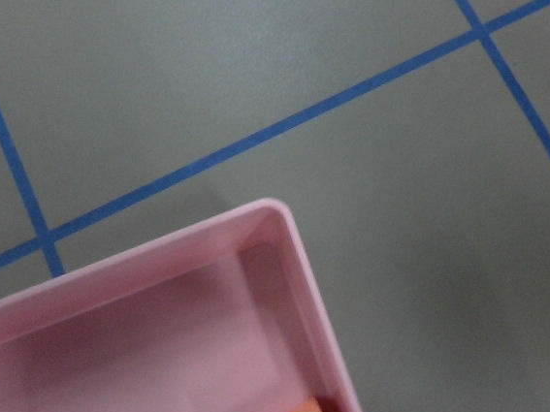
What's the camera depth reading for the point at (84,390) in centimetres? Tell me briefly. Maybe 34.2 cm.
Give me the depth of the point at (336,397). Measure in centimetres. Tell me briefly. The camera is 33.9 cm from the point at (336,397).
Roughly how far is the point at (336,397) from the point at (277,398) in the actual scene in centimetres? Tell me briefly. Estimated: 4.4 cm.
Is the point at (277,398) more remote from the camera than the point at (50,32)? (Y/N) N
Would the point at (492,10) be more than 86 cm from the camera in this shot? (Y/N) N
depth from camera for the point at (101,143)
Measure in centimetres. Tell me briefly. Close to 38.0 cm.
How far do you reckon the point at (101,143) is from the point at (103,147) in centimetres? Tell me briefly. Around 0.4 cm.
